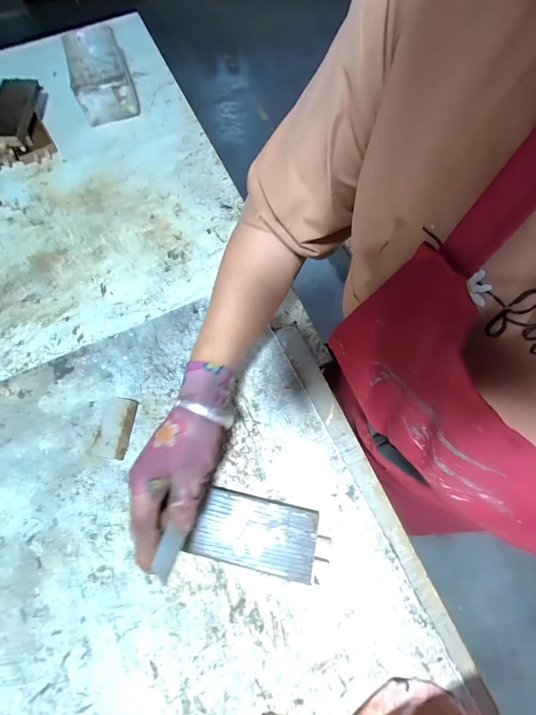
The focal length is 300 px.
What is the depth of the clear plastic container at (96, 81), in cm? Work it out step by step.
Opposite edges: (85, 28), (113, 122)
Physical size ~ 20.4 cm
Apparent size = sqrt((113 - 85)**2 + (122 - 28)**2) = 98 px
Depth = focal length * physical size / apparent size = 300 * 20.4 / 98 = 62.4 cm
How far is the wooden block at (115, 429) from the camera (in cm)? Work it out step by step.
Opposite edges: (125, 398), (106, 458)
Physical size ~ 7.6 cm
Apparent size = sqrt((125 - 106)**2 + (458 - 398)**2) = 63 px
Depth = focal length * physical size / apparent size = 300 * 7.6 / 63 = 36.2 cm
